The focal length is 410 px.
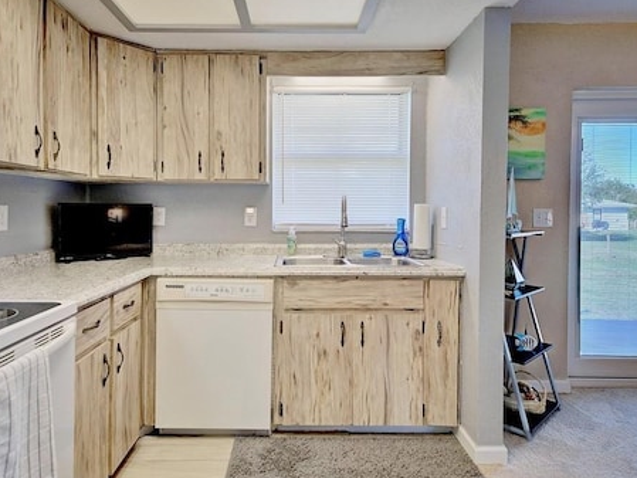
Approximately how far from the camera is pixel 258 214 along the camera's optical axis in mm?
2876

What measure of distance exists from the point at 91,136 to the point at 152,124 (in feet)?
1.18

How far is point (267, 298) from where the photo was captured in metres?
2.26

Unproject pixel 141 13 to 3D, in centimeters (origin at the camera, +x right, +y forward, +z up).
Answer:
(-92, 202, 117)

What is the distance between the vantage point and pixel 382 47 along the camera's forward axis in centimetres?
245

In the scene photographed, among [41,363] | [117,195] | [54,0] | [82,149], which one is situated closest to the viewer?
[41,363]

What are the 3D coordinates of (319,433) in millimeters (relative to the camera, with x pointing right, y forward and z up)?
(4, 2373, -1088)

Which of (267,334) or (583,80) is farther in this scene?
(583,80)

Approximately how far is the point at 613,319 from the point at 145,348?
123 inches

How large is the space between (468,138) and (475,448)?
160cm

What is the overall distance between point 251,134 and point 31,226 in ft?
4.40

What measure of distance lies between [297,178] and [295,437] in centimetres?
165

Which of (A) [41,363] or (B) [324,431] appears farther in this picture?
(B) [324,431]

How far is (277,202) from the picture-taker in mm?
2912

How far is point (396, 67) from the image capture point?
2.50 m

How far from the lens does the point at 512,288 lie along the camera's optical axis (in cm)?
239

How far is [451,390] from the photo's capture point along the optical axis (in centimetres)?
233

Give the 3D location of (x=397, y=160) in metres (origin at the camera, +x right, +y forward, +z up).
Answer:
(0.57, 2.93, 0.57)

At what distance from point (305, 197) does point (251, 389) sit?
132 centimetres

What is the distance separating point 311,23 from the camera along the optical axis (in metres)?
2.17

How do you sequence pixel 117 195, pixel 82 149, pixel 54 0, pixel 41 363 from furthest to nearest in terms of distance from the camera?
pixel 117 195
pixel 82 149
pixel 54 0
pixel 41 363

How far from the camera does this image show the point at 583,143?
114 inches

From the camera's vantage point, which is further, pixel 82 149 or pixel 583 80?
pixel 583 80
